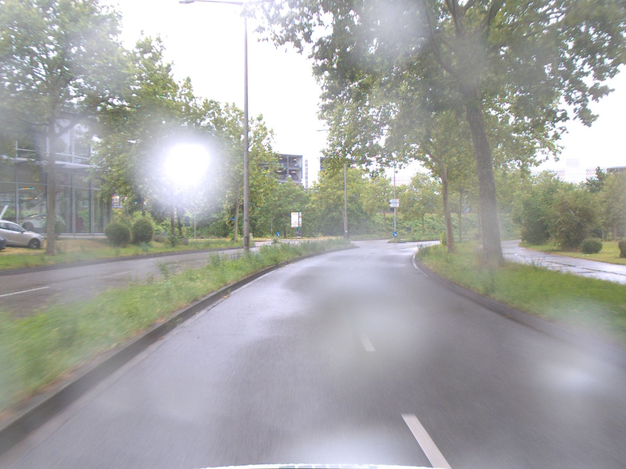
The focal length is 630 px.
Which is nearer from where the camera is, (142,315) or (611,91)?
(142,315)

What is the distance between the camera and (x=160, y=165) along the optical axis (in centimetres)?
4466

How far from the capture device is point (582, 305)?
452 inches

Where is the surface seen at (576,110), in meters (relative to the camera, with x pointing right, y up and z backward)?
(7.51, 3.37, -18.23)

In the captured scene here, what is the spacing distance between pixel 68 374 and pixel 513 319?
8453 mm

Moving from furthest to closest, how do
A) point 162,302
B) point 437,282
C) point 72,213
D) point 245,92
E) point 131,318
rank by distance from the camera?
point 72,213
point 245,92
point 437,282
point 162,302
point 131,318

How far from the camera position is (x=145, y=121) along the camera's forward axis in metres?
28.1

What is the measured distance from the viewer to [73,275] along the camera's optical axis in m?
20.5

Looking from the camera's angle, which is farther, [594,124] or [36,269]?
[36,269]

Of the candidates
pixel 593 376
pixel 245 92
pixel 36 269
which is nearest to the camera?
pixel 593 376

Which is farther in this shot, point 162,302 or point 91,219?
point 91,219

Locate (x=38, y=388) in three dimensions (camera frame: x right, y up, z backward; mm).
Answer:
(-2270, -1211, -5161)

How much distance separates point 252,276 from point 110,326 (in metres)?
11.8

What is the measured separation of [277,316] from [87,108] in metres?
21.4

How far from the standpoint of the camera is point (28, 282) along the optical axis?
17.5m

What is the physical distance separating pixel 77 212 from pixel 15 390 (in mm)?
45300

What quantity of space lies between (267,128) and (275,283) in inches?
1506

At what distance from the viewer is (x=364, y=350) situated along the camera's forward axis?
8.30 metres

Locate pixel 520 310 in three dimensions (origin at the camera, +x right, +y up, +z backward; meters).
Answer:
(3.93, -1.37, -12.10)

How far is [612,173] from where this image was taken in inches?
2935

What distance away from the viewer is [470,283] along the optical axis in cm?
1716

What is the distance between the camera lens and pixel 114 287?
1181 cm

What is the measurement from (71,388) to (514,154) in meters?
30.8
